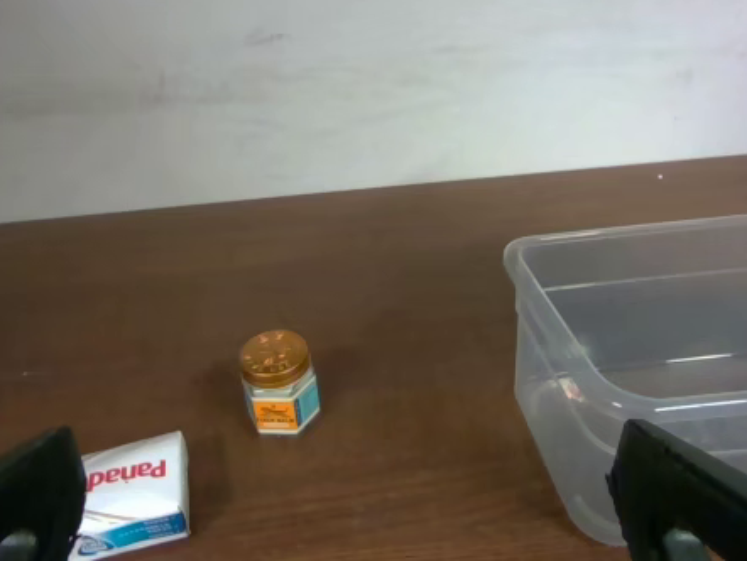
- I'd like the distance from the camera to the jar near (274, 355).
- ~0.299 metres
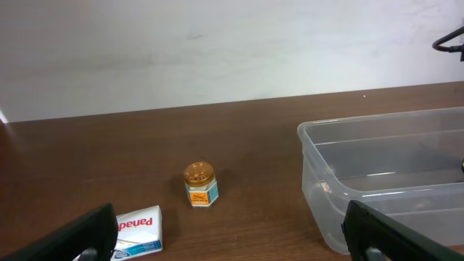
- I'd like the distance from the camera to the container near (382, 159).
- ~0.325 metres
